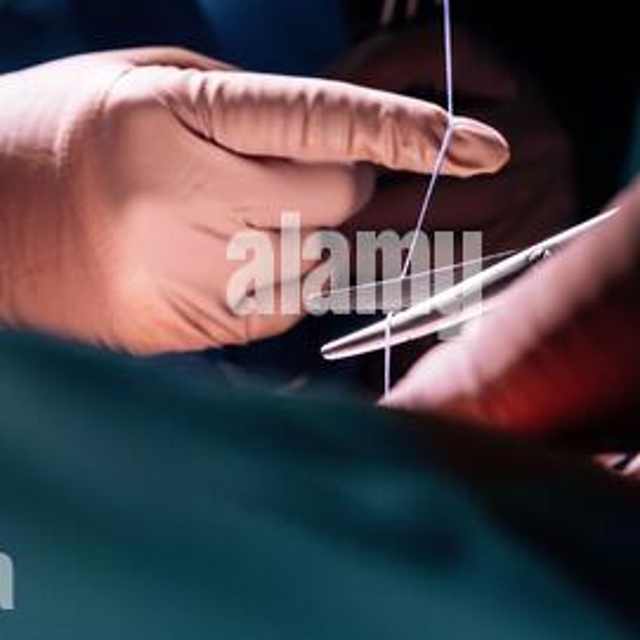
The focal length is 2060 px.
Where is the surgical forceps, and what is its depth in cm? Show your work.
Pixel: (454, 298)
Endpoints: (331, 360), (615, 211)
Size in the image = √((615 − 331)² + (360 − 211)²) = 321 px
Real size ≈ 8.0 cm
Distance from the camera = focal length × real size / size in the image = 2060 × 8.0 / 321 = 51.3 cm
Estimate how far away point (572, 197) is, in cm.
53.4
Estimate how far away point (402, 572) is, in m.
0.368
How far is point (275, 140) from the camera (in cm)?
54.0
